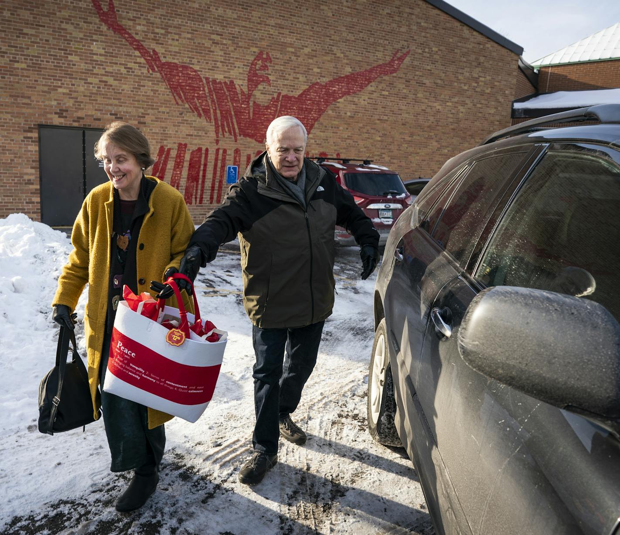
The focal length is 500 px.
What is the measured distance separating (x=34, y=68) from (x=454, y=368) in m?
11.9

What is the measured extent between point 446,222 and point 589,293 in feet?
3.99

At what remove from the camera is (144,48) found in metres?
11.5

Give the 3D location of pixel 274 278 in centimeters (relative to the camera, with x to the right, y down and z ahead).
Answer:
(-20, 6, 279)

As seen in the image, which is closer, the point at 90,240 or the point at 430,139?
the point at 90,240

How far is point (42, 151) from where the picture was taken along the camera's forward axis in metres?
11.0

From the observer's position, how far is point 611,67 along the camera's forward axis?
1819 centimetres

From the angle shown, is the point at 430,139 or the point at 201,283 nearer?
the point at 201,283

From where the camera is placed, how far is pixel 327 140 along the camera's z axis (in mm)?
13961

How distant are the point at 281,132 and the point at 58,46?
411 inches

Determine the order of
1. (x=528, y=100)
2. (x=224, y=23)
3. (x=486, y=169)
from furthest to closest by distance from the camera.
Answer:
(x=528, y=100), (x=224, y=23), (x=486, y=169)

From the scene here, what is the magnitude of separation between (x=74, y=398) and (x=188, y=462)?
82 centimetres

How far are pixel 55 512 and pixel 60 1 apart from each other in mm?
11337

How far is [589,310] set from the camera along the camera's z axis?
0.96 m

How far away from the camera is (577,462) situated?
1.06 meters

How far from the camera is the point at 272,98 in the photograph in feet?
42.9

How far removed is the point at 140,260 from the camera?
251 cm

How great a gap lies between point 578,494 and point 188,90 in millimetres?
12522

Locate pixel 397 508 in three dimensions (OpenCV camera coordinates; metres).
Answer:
(0.47, 1.28, 2.66)

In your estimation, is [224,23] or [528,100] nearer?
[224,23]

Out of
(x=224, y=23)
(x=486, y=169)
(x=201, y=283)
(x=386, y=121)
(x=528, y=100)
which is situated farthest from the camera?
(x=528, y=100)

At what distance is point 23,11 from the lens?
10.4 metres

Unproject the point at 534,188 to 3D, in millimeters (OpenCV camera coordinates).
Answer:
(829, -293, 1850)
